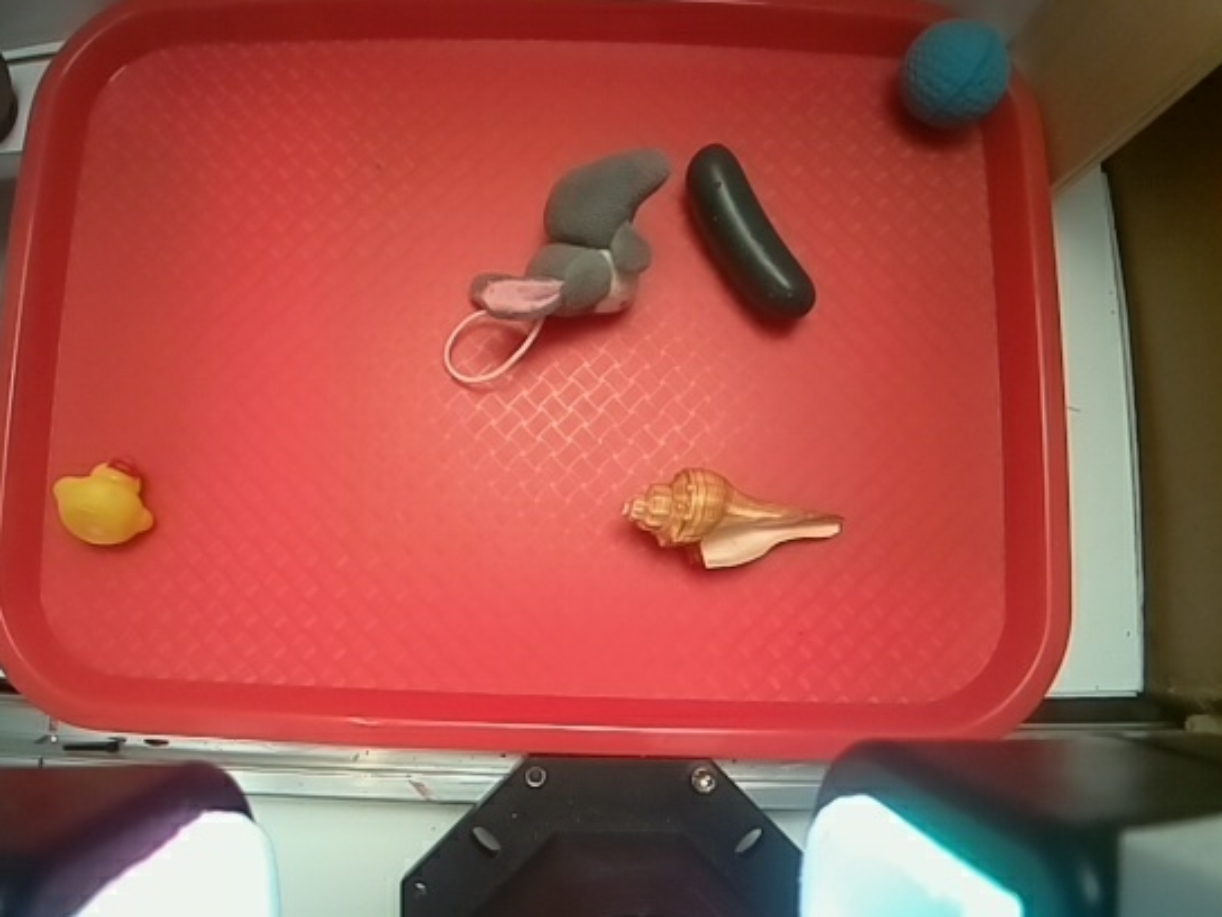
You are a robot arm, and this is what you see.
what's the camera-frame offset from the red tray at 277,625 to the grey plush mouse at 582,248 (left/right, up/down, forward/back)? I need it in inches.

4.7 inches to the right, 5.7 inches up, 0.7 inches back

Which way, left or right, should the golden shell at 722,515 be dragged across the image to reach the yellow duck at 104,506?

left

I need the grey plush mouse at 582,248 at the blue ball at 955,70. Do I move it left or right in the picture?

right

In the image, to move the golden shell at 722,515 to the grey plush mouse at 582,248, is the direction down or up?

up

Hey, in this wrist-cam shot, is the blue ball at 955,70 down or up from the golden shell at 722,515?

up

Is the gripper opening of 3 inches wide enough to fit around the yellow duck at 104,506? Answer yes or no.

yes

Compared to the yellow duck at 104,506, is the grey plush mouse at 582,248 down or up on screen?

up

